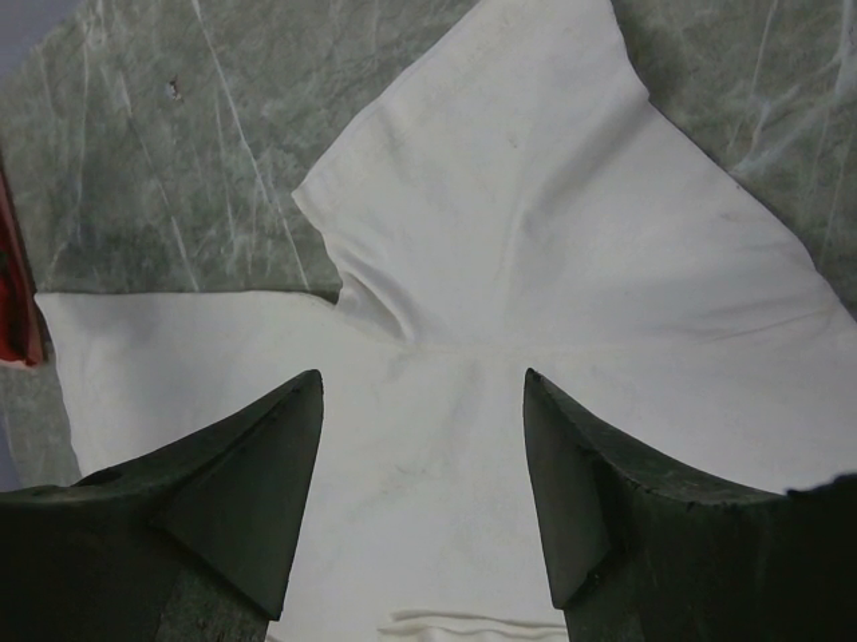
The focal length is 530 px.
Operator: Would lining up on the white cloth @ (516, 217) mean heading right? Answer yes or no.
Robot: yes
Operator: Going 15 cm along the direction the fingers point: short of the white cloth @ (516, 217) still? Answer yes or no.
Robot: no
